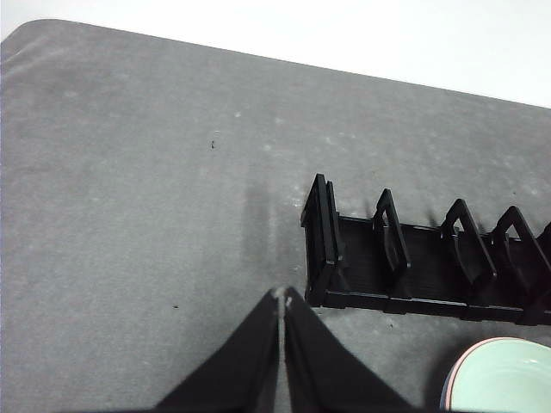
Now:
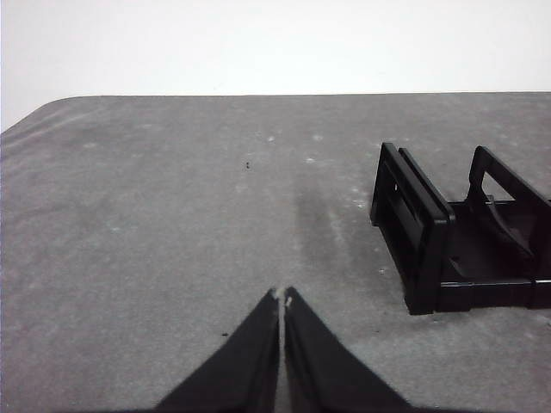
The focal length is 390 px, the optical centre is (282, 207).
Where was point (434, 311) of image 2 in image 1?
[321, 306]
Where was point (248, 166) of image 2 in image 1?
[213, 146]
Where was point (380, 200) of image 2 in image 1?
[308, 211]
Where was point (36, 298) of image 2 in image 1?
[35, 259]
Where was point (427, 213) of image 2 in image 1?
[325, 253]
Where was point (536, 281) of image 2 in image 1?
[391, 298]
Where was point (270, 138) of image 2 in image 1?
[237, 114]
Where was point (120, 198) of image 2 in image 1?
[99, 165]
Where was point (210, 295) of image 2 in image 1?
[168, 273]
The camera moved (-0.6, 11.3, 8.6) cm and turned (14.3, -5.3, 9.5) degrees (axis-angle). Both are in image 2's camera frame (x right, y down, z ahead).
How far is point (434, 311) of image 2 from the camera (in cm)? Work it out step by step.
In image 1: (321, 306)
Lens distortion: small
Without the rotation = (321, 306) rotated by (-14.3, 5.3, -9.5) degrees = (390, 409)
Disparity in y = 409 - 311 = 98 px
Pixels from centre = 409 - 207 = 202 px
Depth = (focal length * move down - pixels from centre * move ahead) / disparity = (390 * 11.3 - 202 * 8.6) / 98 = (4407 - 1737.2) / 98 = 2669.8 / 98 = 27.2 cm
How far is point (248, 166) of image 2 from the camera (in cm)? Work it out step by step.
In image 1: (213, 146)
Lens distortion: small
Without the rotation = (213, 146) rotated by (-14.3, 5.3, -9.5) degrees = (249, 253)
Disparity in y = 253 - 166 = 87 px
Pixels from centre = 253 - 207 = 46 px
Depth = (focal length * move down - pixels from centre * move ahead) / disparity = (390 * 11.3 - 46 * 8.6) / 87 = (4407 - 395.6) / 87 = 4011.4 / 87 = 46.1 cm
